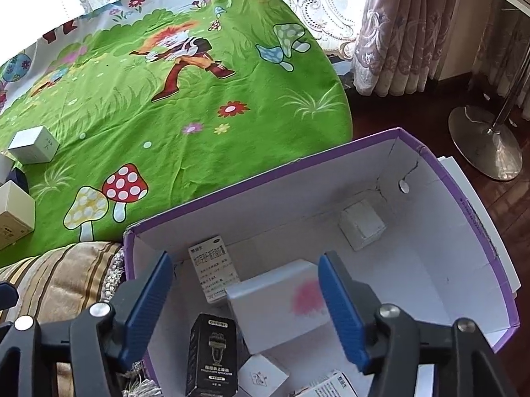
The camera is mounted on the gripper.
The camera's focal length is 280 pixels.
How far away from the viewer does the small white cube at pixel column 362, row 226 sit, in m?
Roughly 0.284 metres
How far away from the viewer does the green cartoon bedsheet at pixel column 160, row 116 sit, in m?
Roughly 0.337 metres
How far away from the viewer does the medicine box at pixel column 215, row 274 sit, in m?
Roughly 0.282 metres
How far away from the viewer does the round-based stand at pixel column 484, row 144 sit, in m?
Roughly 0.885 metres
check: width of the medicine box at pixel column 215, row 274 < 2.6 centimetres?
No
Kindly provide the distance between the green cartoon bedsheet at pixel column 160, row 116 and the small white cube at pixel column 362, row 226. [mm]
Roughly 273 millimetres
